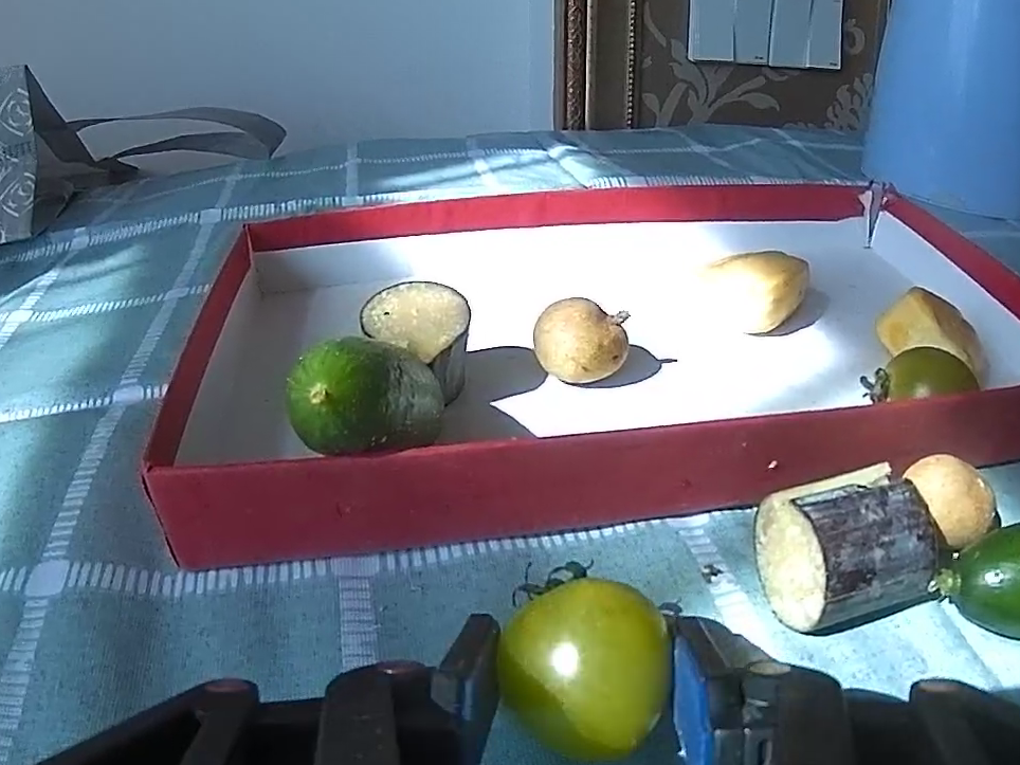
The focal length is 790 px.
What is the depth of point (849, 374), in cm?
28.8
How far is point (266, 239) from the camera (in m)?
0.323
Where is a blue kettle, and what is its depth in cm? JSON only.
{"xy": [984, 65], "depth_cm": 46.2}
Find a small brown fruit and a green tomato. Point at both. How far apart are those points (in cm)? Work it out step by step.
Small brown fruit: at (957, 493), depth: about 19.7 cm
Green tomato: at (582, 668), depth: about 13.1 cm
Offset in the image plane: about 10.4 cm
Depth offset = 19.7 - 13.1 = 6.6 cm
Straight-line distance = sqrt(offset in the image plane^2 + depth offset^2) = sqrt(10.4^2 + 6.6^2) = 12.3 cm
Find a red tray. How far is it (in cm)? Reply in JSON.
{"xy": [506, 498], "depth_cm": 19.7}
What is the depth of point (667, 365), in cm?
28.6
